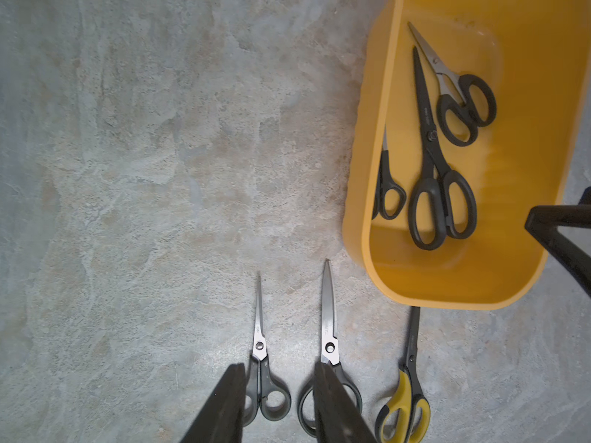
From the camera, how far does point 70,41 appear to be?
17.9cm

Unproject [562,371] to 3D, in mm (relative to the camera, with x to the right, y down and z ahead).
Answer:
(326, 173, 316)

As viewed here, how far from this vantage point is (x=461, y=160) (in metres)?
0.253

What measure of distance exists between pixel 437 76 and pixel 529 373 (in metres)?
0.336

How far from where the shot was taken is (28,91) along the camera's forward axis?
17.5 cm

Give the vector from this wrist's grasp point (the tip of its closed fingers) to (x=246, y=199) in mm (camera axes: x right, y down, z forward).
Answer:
(-39, -71, 123)

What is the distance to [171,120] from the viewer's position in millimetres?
198

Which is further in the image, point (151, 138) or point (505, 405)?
point (505, 405)

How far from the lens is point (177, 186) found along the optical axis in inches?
8.01

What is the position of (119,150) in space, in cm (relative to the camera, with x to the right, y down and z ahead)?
(-14.0, -5.2, 19.2)

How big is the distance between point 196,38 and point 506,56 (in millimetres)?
273

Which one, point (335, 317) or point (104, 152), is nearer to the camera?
point (104, 152)

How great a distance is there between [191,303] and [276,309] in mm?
77

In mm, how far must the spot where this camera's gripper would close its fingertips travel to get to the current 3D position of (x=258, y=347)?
148

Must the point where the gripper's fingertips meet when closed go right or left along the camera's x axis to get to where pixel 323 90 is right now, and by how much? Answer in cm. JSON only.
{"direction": "right", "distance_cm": 2.8}

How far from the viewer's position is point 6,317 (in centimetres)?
18.4

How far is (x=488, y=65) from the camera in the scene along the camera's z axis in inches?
9.75

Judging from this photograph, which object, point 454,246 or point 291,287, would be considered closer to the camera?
point 291,287

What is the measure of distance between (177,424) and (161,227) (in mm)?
175

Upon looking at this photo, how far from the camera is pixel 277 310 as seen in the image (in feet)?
0.761

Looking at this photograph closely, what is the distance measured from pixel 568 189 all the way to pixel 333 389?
36.3cm

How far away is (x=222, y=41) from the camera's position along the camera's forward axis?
201mm

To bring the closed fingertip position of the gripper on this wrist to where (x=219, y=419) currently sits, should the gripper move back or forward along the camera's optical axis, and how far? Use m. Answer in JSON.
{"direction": "back", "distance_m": 0.037}

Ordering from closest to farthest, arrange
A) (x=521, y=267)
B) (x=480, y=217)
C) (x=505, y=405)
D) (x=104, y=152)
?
(x=104, y=152) → (x=521, y=267) → (x=480, y=217) → (x=505, y=405)

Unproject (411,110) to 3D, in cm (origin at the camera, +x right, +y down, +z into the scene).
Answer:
(10.6, -9.5, 23.9)

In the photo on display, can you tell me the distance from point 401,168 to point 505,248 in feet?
0.367

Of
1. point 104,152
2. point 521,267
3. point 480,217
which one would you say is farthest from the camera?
point 480,217
